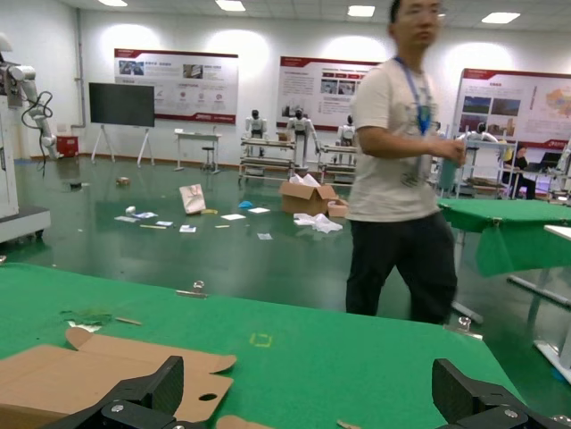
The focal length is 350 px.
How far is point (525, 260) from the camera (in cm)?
185.0
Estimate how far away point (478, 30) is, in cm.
610.5
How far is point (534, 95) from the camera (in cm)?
617.3
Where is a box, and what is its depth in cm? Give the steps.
Location: (300, 198)
Endpoints: (282, 197), (329, 200)
Span in pixels = √((329 - 282)² + (200 - 197)²) = 47 px
Real span ≈ 61.0 cm
Distance = focal length × real span / span in pixels = 350 × 61.0 / 47 = 454.3 cm
